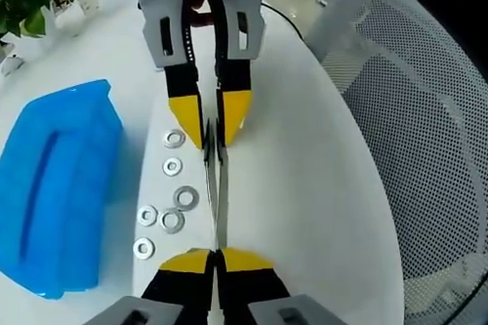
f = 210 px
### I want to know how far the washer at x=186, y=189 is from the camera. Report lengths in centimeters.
The washer at x=186, y=189 is at a depth of 15.1 centimeters.

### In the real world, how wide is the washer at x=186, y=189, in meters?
The width across the washer at x=186, y=189 works out to 0.019 meters.

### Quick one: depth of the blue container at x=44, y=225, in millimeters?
Seen from the camera, the blue container at x=44, y=225 lies at a depth of 133 millimeters.

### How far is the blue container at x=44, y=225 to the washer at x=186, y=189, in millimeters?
A string stretched from the blue container at x=44, y=225 to the washer at x=186, y=189 would measure 141 millimeters.

